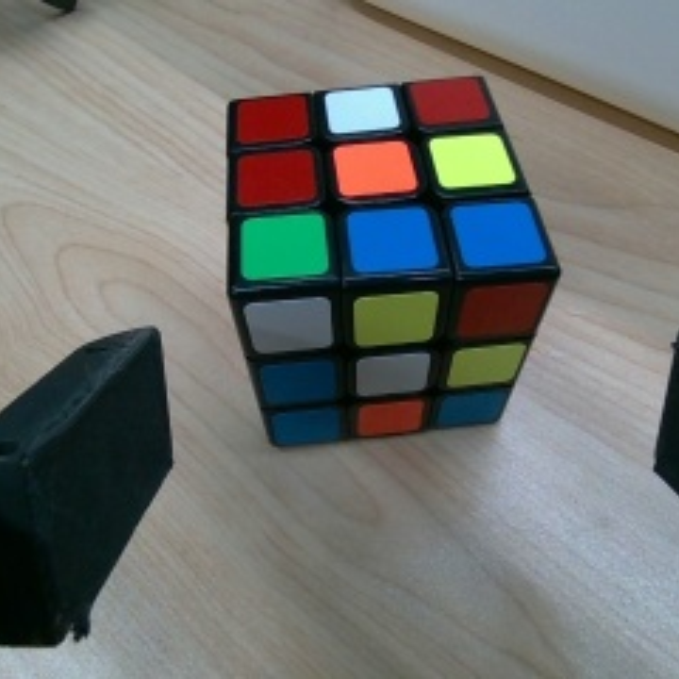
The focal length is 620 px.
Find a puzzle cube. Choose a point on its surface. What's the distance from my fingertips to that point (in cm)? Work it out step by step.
Where the fingertips would meet: pixel (412, 375), depth ≈ 11.2 cm
Puzzle cube: pixel (380, 256), depth ≈ 10.4 cm
Ahead = object depth - fingertip depth = 10.4 - 11.2 = -0.8 cm
Right of the fingertips ≈ -0.6 cm
Down from the fingertips ≈ -2.1 cm
Straight-line distance = sqrt(ahead^2 + right^2 + down^2) = sqrt((-0.8)^2 + (-0.6)^2 + (-2.1)^2) = 2.3 cm
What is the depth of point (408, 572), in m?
0.13
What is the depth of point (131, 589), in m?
0.13
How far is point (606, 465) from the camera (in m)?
0.14
